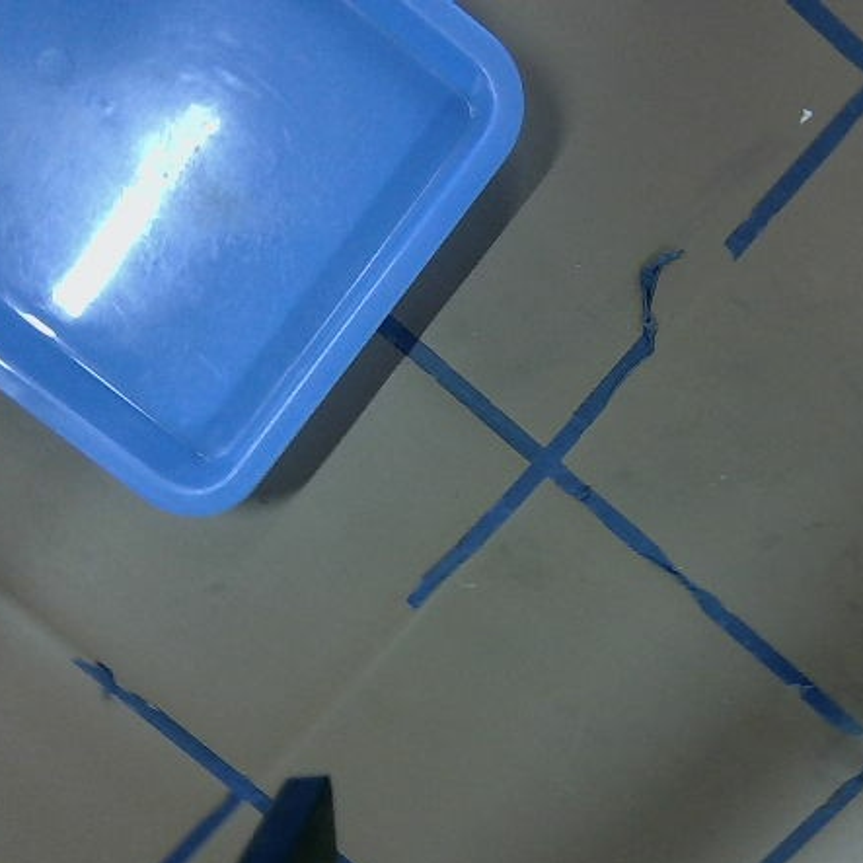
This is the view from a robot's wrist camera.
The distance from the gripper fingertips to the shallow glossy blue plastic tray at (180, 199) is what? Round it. Roughly 38cm.
